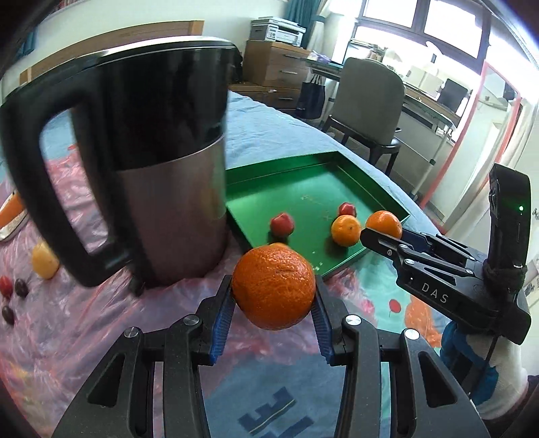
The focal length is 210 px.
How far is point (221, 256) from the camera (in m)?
0.25
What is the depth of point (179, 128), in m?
0.11
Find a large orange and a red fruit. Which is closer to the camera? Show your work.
Large orange: pixel (274, 285), depth ~ 8.8 cm
Red fruit: pixel (281, 225), depth ~ 26.5 cm
Depths: 8.8 < 26.5
Closer: large orange
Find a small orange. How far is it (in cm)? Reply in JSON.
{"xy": [347, 227], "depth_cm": 26.9}
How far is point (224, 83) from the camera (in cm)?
11.6
